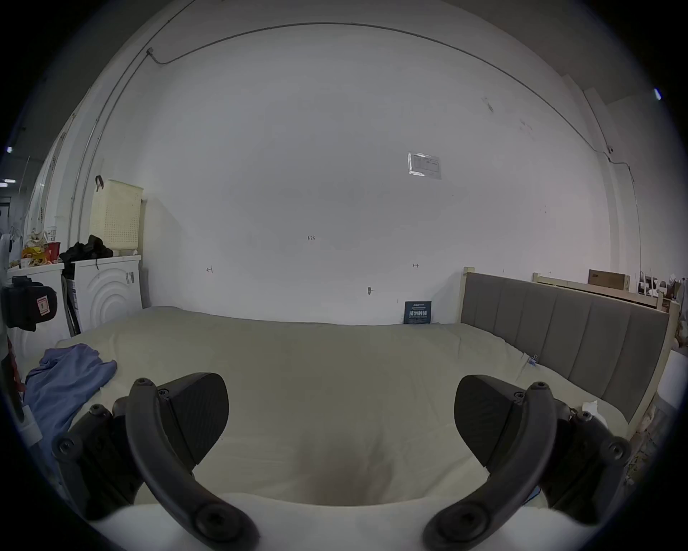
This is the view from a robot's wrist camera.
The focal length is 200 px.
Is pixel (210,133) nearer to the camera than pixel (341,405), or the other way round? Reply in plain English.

pixel (341,405)

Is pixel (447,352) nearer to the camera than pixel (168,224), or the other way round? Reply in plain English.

pixel (447,352)

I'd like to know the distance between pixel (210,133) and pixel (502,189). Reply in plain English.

I'd say 2.142 metres.

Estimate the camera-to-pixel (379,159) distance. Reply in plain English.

Maybe 1.078 metres.

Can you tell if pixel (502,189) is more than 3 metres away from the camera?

no

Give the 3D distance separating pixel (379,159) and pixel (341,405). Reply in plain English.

roughly 1.217 metres

